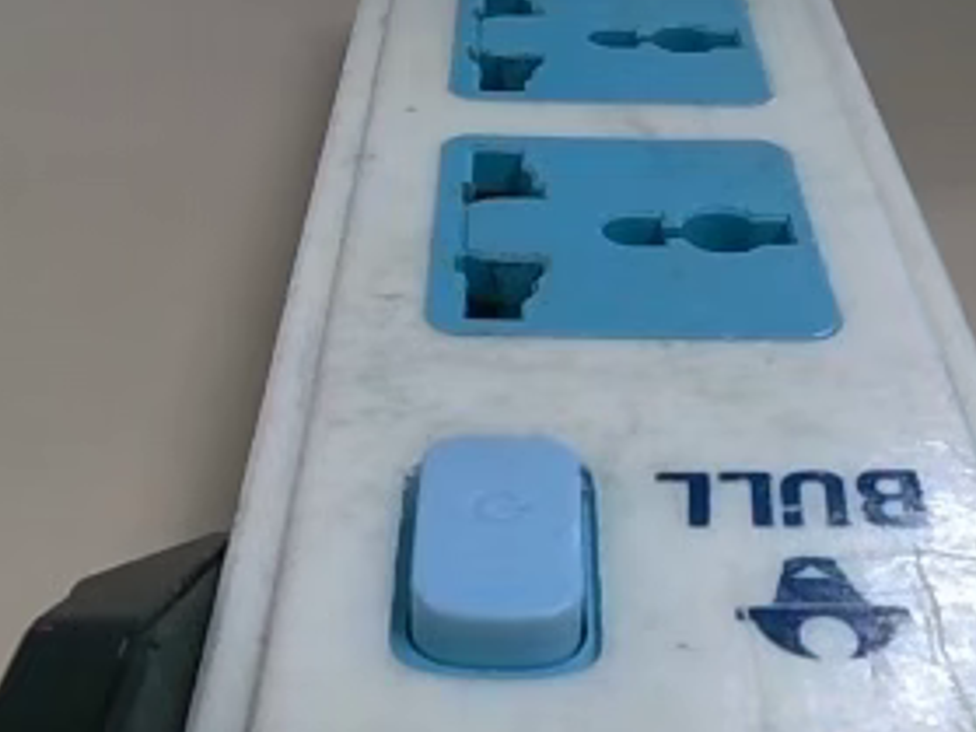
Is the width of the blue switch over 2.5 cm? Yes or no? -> No
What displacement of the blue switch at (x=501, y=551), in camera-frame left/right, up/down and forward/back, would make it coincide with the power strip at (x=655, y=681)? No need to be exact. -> 1 cm right, 1 cm down, 0 cm back
